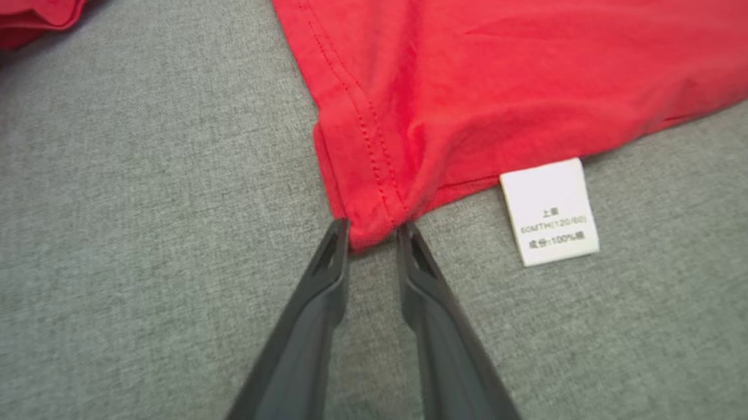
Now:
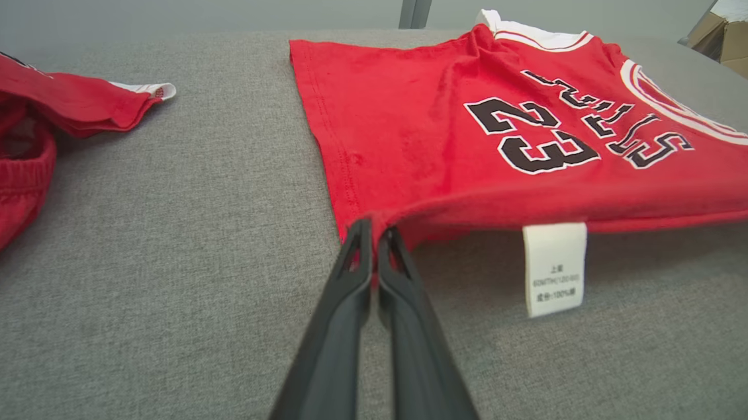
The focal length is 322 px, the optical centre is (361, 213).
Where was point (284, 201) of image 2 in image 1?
[281, 93]
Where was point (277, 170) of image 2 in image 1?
[268, 52]
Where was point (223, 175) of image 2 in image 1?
[191, 68]
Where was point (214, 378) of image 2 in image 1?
[191, 365]
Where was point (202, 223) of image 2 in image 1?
[164, 136]
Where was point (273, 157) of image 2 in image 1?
[262, 37]
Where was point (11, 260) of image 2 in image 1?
out of view
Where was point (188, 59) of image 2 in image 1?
out of view
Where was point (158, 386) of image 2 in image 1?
[108, 382]
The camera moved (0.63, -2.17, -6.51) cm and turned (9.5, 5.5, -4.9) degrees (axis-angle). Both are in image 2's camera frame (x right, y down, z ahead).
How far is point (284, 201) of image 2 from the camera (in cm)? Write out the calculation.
Match in image 1: (281, 93)
Lens distortion: small
Without the rotation = (281, 93) rotated by (-9.5, -5.5, 4.9) degrees = (260, 141)
Shift in y = 141 - 201 = -60 px
Pixels from centre = 141 - 213 = -72 px
Depth = (focal length · move down - pixels from centre · move ahead) / shift = (322 · (-2.17) - (-72) · (-6.51)) / (-60) = (-698.74 - 468.72) / (-60) = -1167.46 / (-60) = 19.5 cm
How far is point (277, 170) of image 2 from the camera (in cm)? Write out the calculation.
Match in image 1: (268, 52)
Lens distortion: small
Without the rotation = (268, 52) rotated by (-9.5, -5.5, 4.9) degrees = (253, 102)
Shift in y = 102 - 170 = -68 px
Pixels from centre = 102 - 213 = -111 px
Depth = (focal length · move down - pixels from centre · move ahead) / shift = (322 · (-2.17) - (-111) · (-6.51)) / (-68) = (-698.74 - 722.61) / (-68) = -1421.35 / (-68) = 20.9 cm
